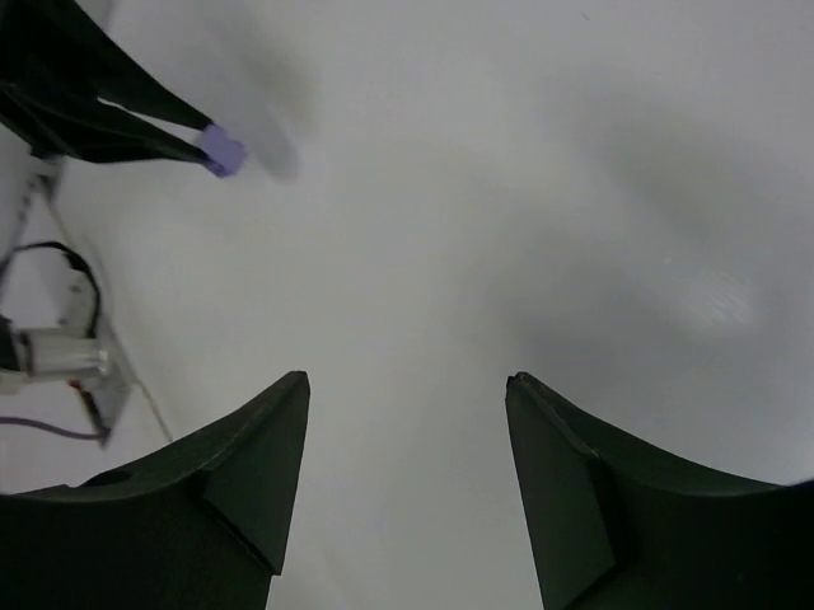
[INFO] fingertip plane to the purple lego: 9.6 in
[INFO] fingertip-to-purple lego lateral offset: 5.2 in to the left
